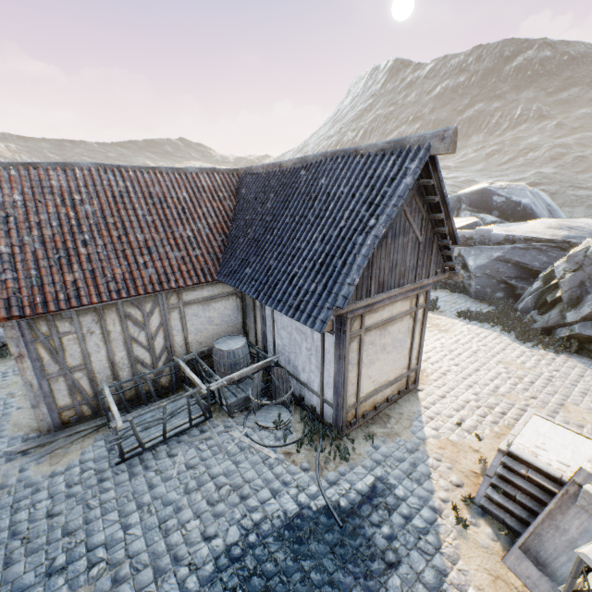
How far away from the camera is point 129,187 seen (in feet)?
27.8

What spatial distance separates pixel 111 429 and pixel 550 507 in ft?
28.1

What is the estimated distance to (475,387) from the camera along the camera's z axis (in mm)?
8203

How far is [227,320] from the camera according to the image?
8.83 metres

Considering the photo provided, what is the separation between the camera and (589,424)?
684cm

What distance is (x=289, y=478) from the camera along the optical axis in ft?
18.6

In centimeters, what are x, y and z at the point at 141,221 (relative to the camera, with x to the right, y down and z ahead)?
(-420, -202, 802)

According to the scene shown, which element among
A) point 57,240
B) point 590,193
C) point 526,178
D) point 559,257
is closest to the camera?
point 57,240

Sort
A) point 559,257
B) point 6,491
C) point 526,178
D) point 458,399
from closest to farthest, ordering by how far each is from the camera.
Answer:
point 6,491 → point 458,399 → point 559,257 → point 526,178

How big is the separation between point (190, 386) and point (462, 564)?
7.01m

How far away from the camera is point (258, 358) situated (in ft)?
27.8

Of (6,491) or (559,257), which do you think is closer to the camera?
(6,491)

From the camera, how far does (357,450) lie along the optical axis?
247 inches

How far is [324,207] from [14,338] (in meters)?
6.89

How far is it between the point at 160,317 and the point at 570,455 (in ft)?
29.3

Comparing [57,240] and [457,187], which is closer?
[57,240]

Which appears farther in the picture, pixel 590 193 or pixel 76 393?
pixel 590 193

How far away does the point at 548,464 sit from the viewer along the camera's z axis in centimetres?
500

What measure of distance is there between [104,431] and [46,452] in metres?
1.04

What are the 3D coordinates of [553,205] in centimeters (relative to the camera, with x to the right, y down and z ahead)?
(2225, -779, 2556)

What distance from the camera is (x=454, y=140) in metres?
4.98

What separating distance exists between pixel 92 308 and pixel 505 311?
15150 millimetres

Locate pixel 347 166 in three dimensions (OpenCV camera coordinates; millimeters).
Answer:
(1123, -2844, 6477)
